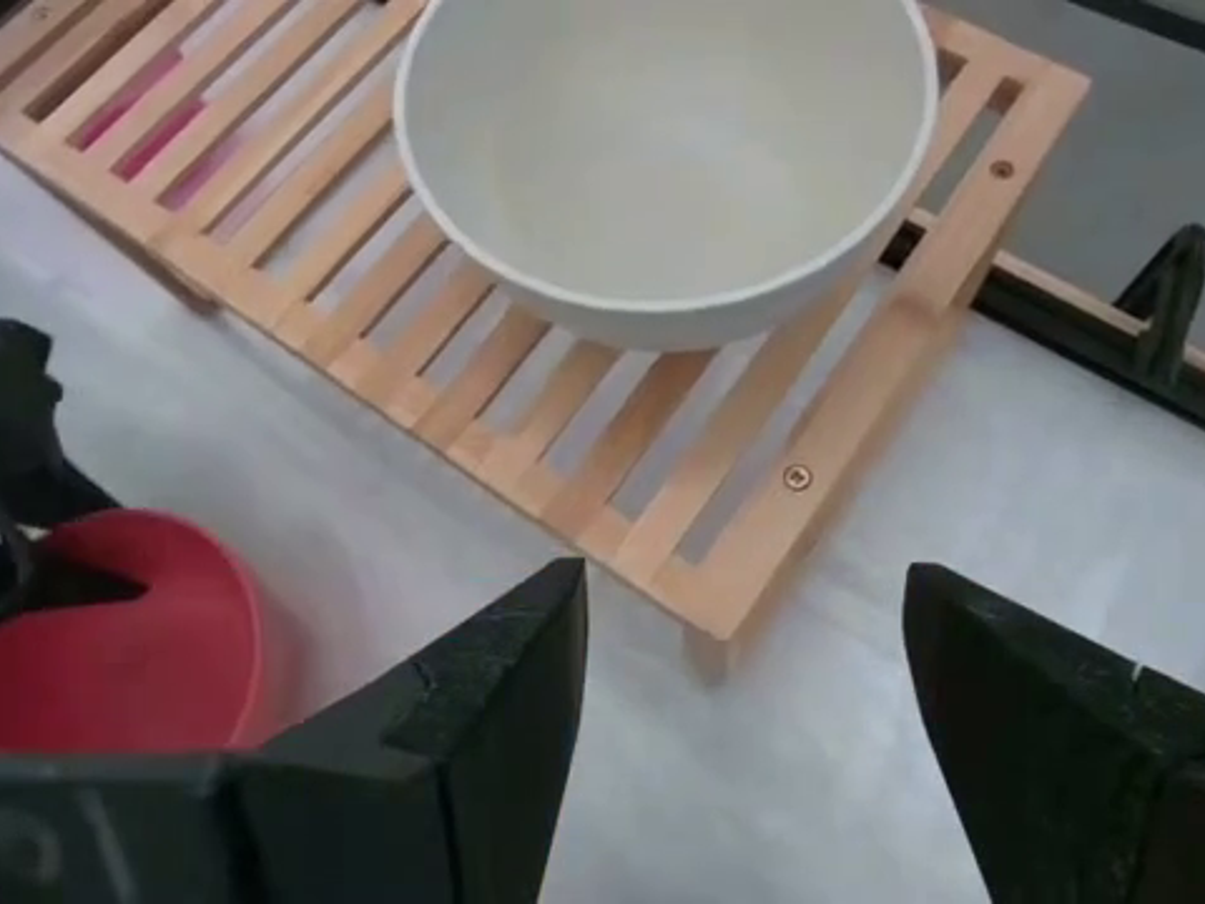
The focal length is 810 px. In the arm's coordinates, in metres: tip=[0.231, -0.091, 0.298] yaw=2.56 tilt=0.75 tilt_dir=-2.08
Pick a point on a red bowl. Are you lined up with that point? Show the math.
Red bowl: pixel (144, 676)
Where the gripper would land, going straight down: (736, 730)
Offset right in the image ≈ -0.312 m
Offset up in the image ≈ 0.026 m
Image right, in the arm's axes = (cos(yaw), sin(yaw)) = (cos(2.56), sin(2.56)) = (-0.836, 0.549)
Image up, in the arm's axes = (-sin(yaw), cos(yaw)) = (-0.549, -0.836)
Move = offset right * image right + offset up * image up = -0.312 * (-0.836, 0.549) + 0.026 * (-0.549, -0.836) = (0.247, -0.193) m
New position = tip + move = (0.231, -0.091) + (0.247, -0.193) = (0.478, -0.284) m
Length of the move = sqrt(0.247^2 + (-0.193)^2) = 0.313 m
Lined up (within 0.02 m)? 0.313 >= 0.02, so no
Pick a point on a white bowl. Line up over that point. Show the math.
White bowl: pixel (661, 149)
Where the gripper would land, going straight down: (736, 730)
Offset right in the image ≈ -0.023 m
Offset up in the image ≈ 0.182 m
Image right, in the arm's axes = (cos(yaw), sin(yaw)) = (cos(2.56), sin(2.56)) = (-0.836, 0.549)
Image up, in the arm's axes = (-sin(yaw), cos(yaw)) = (-0.549, -0.836)
Move = offset right * image right + offset up * image up = -0.023 * (-0.836, 0.549) + 0.182 * (-0.549, -0.836) = (-0.081, -0.165) m
New position = tip + move = (0.231, -0.091) + (-0.081, -0.165) = (0.150, -0.256) m
Length of the move = sqrt((-0.081)^2 + (-0.165)^2) = 0.184 m
Lined up before the move (within 0.02 m)? 0.184 >= 0.02, so no
